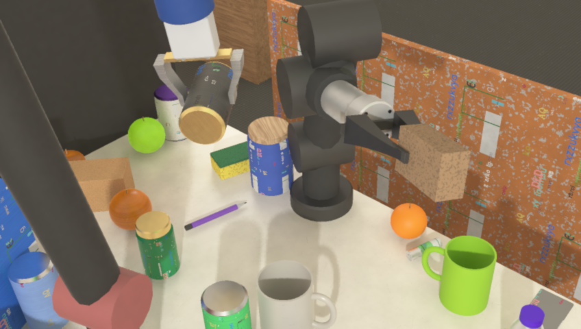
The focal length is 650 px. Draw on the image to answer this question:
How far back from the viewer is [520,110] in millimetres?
1291

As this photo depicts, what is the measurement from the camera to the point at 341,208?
119.9cm

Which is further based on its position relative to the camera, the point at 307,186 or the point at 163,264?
the point at 307,186

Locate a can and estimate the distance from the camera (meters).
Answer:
(207, 104), 0.891 meters

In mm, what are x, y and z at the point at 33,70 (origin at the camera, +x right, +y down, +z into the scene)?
(-506, -185, 1292)

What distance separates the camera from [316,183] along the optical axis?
3.884 ft

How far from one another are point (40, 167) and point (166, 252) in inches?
18.45

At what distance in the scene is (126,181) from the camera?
124.1 cm

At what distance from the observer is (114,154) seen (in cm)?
141.4

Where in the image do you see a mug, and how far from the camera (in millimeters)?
(461, 282), 977 millimeters

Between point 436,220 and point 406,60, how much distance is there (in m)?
0.412

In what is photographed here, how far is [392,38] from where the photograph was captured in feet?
4.732

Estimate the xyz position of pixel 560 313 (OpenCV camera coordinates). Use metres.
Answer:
(0.417, 0.230, 1.010)

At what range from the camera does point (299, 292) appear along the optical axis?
3.316 feet

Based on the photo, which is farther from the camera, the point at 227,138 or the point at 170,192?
the point at 227,138

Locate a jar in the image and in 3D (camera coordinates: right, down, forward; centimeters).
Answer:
[157,245], at (-21.4, 12.9, 105.3)

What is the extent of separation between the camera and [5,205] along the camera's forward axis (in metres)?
0.951

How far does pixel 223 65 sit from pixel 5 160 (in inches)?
16.60

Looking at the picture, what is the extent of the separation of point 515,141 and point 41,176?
0.992 m

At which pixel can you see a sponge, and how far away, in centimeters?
[231,160], 131.5 centimeters

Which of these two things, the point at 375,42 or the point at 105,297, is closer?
the point at 105,297
